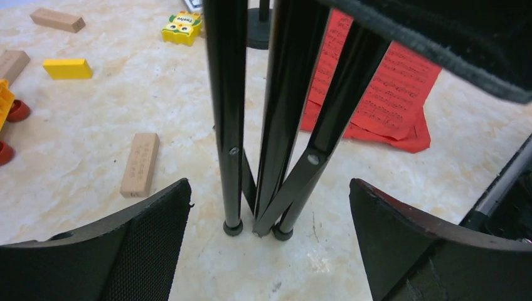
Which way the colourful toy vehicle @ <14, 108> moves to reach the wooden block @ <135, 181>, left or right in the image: right.
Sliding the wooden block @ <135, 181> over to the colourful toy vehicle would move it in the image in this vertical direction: up.
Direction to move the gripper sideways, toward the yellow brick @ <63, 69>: left.
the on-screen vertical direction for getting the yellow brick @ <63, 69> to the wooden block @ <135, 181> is down
